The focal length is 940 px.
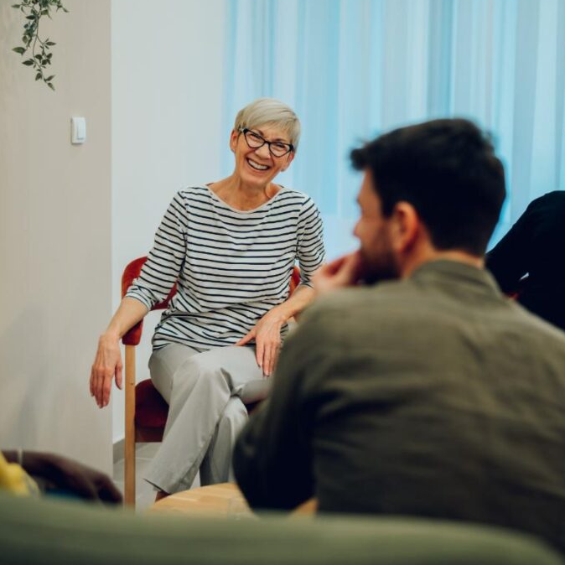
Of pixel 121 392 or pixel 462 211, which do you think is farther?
pixel 121 392

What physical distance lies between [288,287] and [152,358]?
18.8 inches

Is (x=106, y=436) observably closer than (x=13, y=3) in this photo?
No

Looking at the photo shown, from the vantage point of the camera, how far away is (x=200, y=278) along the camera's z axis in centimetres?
269

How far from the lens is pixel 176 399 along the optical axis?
246 centimetres

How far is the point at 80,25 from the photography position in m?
2.88

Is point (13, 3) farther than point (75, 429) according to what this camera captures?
No

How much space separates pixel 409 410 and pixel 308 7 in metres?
3.27

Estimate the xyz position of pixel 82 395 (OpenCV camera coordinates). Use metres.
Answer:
(-0.67, 0.38, 3.14)

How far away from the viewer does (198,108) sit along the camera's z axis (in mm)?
4088

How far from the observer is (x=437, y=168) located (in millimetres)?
1161

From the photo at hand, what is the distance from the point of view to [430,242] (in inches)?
46.4

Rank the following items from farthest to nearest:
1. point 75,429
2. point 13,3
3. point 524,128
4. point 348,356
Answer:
point 524,128
point 75,429
point 13,3
point 348,356

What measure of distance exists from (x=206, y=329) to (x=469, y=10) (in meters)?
1.88

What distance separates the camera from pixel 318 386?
3.44 feet

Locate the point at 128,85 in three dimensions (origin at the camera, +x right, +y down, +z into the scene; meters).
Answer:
(-0.58, -0.74, 3.52)

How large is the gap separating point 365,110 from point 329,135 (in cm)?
20

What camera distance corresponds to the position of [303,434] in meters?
1.12

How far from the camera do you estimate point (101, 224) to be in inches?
121

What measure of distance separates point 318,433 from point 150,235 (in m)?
2.79

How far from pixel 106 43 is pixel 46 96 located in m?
0.36

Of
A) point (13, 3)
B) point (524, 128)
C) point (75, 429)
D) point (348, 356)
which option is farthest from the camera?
point (524, 128)

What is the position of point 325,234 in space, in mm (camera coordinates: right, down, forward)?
(188, -210, 4075)
